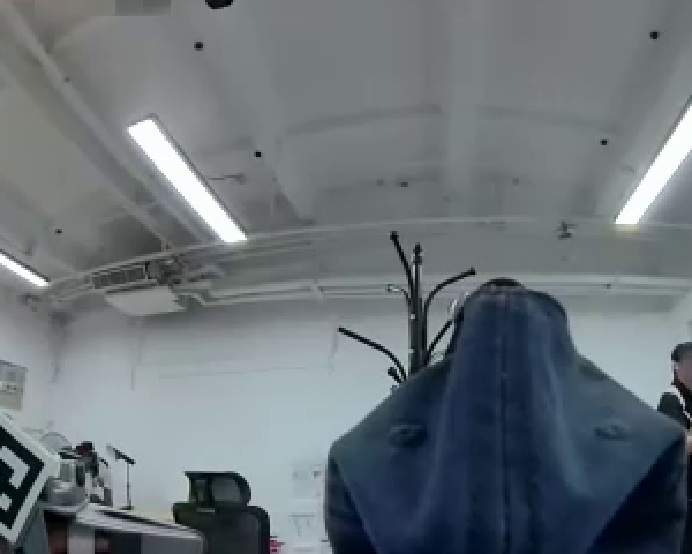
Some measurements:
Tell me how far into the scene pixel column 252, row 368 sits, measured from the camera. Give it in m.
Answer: ~3.98 m.
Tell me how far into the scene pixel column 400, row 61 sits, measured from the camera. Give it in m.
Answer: ~2.64 m.
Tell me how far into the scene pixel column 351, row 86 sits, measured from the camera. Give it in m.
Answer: ~2.90 m.
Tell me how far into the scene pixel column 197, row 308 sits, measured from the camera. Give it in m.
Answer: ~4.57 m.
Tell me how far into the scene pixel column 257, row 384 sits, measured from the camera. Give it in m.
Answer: ~3.86 m.
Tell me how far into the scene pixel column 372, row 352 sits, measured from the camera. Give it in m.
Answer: ~3.69 m.
